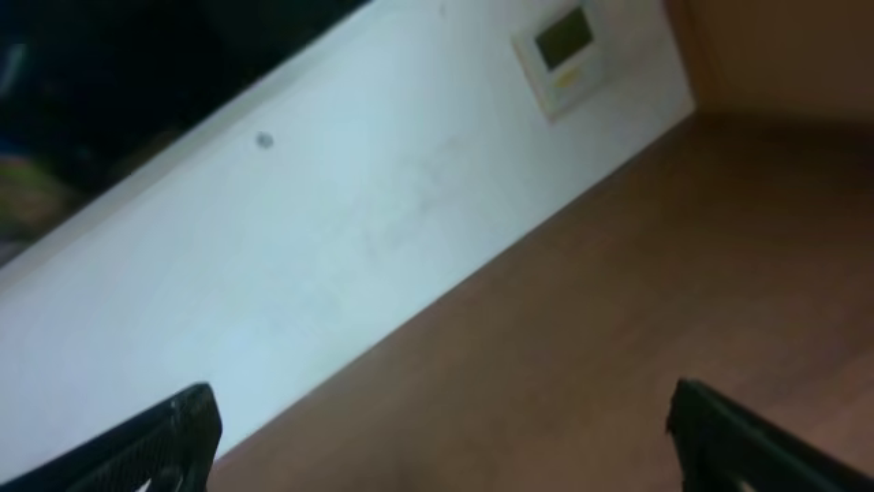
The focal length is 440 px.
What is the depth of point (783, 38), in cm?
52.6
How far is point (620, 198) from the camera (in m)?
0.623
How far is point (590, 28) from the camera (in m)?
0.603
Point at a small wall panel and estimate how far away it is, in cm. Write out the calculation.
Location: (563, 51)
Edges: (529, 82), (606, 26)
Size in pixels = sqrt((606 - 529)^2 + (82 - 26)^2) = 95 px
True size: about 13.3 cm
Depth = focal length * true size / size in pixels = 440 * 13.3 / 95 = 61.6 cm
